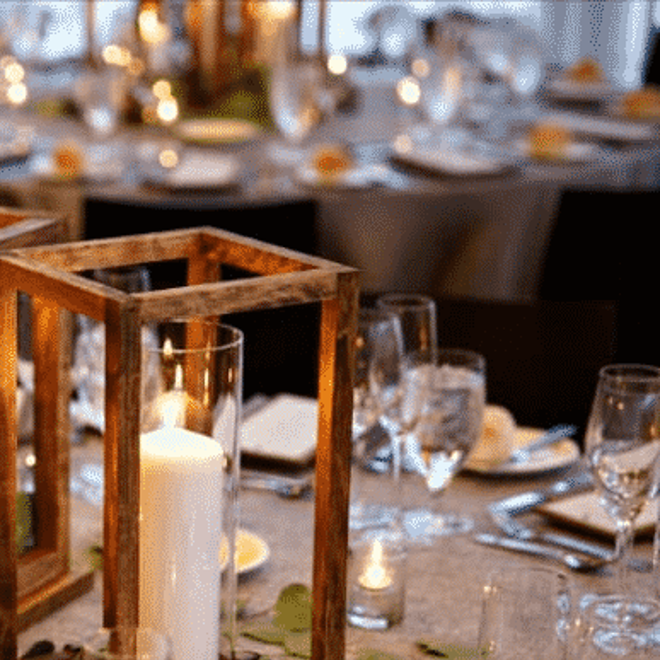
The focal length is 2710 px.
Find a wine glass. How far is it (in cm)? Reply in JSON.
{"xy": [405, 398], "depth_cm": 246.3}
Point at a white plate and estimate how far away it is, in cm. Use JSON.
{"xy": [532, 461], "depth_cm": 269.4}
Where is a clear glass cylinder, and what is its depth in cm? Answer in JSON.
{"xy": [190, 490], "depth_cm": 196.9}
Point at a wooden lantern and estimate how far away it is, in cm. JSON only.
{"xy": [121, 428], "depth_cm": 189.9}
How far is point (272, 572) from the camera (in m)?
2.388
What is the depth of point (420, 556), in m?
2.444
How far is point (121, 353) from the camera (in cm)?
188.6
